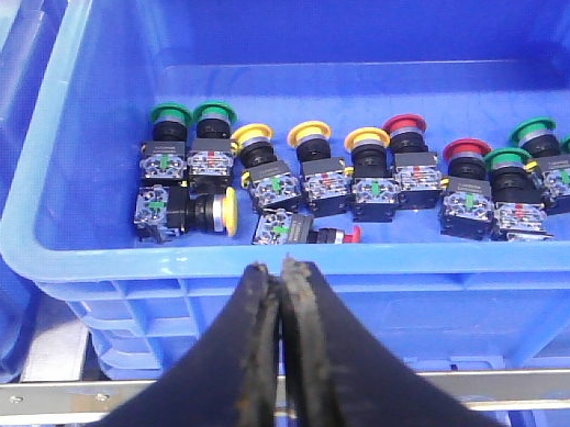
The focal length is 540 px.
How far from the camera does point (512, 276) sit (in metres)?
0.253

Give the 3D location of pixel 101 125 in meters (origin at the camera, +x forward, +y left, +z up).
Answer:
(0.347, 0.119, 0.057)

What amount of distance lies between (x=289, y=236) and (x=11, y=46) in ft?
0.722

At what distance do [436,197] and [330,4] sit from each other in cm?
19.9

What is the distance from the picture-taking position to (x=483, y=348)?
35.4 cm

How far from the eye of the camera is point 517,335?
335 millimetres

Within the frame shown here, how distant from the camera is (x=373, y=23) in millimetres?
498

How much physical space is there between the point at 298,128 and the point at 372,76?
0.128 m

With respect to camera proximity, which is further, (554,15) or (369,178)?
(554,15)

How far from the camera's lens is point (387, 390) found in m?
0.071

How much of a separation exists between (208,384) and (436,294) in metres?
0.225

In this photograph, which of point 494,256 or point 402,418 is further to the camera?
point 494,256

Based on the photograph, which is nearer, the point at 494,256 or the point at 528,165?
the point at 494,256

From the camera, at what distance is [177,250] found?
239mm

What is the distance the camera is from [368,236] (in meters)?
0.430

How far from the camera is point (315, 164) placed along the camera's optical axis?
0.432 meters

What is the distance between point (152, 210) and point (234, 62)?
20.3cm

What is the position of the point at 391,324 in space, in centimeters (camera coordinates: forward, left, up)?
(31.4, -6.1, -6.3)

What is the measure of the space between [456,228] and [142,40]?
1.004 feet

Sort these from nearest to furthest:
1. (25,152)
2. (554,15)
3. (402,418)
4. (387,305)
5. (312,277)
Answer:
1. (402,418)
2. (312,277)
3. (25,152)
4. (387,305)
5. (554,15)

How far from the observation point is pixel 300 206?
43.7 centimetres

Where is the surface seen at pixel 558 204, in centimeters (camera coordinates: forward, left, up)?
(42.8, -21.4, 0.7)

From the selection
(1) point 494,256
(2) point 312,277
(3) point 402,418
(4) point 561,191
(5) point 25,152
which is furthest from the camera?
(4) point 561,191
